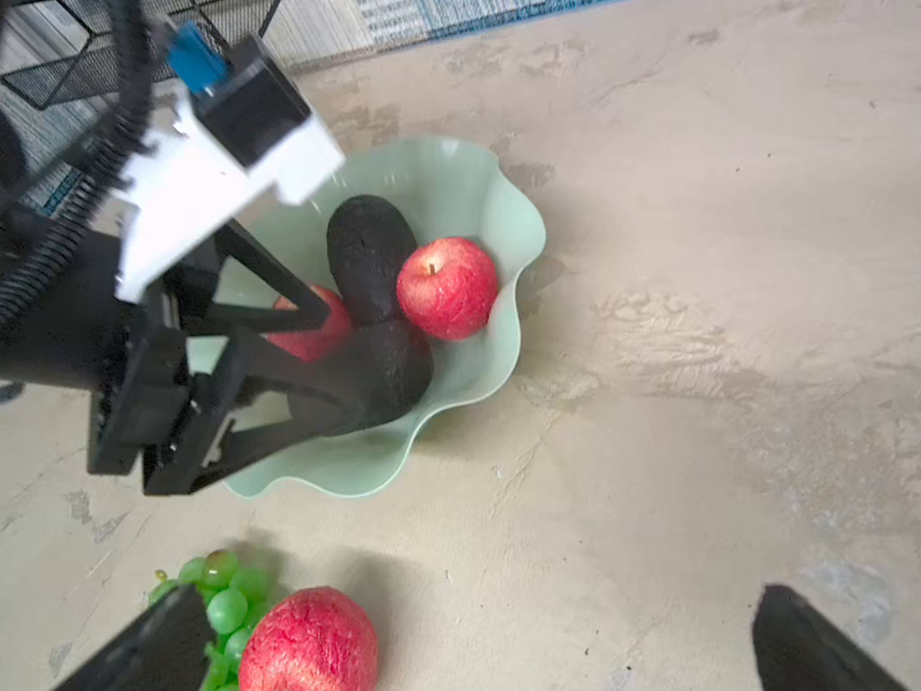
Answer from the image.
Best lateral move for the gripper to line up with the dark avocado at <370, 237>: left.
To avoid the mint-green fruit bowl at <442, 178>, the gripper should sidestep right.
